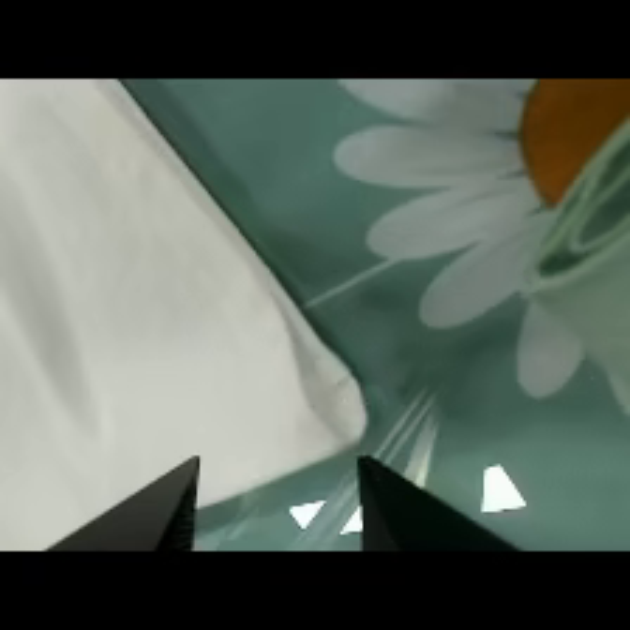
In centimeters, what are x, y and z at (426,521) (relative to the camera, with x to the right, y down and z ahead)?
(3.5, 3.9, 14.7)

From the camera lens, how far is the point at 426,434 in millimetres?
189

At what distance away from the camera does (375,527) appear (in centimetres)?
17.7

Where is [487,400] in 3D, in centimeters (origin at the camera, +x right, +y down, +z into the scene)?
(5.7, 1.4, 17.2)

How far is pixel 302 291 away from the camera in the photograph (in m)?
0.187

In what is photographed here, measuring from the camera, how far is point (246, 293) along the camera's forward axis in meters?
0.195

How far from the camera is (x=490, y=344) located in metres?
0.163

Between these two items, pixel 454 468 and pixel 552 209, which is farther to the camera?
pixel 454 468

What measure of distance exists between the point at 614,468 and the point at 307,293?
0.091 metres

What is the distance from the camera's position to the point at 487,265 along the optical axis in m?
0.153

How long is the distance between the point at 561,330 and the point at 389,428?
63mm

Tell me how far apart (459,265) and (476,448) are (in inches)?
2.19

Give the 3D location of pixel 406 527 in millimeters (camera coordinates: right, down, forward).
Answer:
(31, 42, 151)

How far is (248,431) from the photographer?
0.731ft

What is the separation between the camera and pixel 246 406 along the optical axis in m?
0.218

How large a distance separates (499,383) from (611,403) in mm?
26

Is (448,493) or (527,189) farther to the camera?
(448,493)

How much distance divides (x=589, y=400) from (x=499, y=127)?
0.225ft

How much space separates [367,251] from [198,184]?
0.055 meters

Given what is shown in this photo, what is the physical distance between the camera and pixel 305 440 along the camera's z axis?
211 mm
